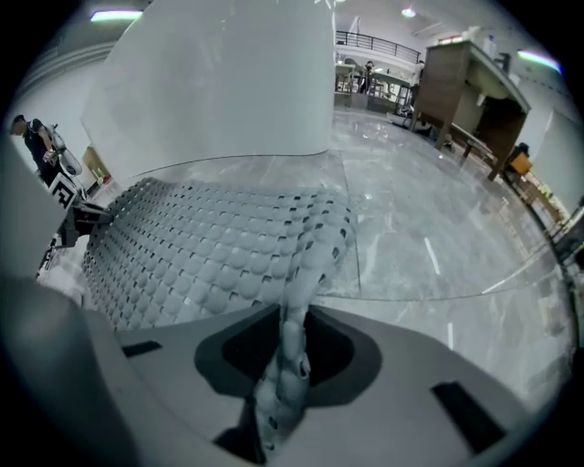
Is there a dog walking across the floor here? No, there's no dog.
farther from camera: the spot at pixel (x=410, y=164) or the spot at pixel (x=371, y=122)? The spot at pixel (x=371, y=122)
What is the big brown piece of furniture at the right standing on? The shiny tiled floor.
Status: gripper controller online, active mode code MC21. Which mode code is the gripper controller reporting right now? The gripper controller is reporting mode code MC21.
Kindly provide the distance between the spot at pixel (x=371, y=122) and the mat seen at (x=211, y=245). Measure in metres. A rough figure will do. 1.26 metres
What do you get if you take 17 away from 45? 28
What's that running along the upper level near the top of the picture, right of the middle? It's a dark railing.
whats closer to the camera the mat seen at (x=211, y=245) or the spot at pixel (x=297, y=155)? The mat seen at (x=211, y=245)
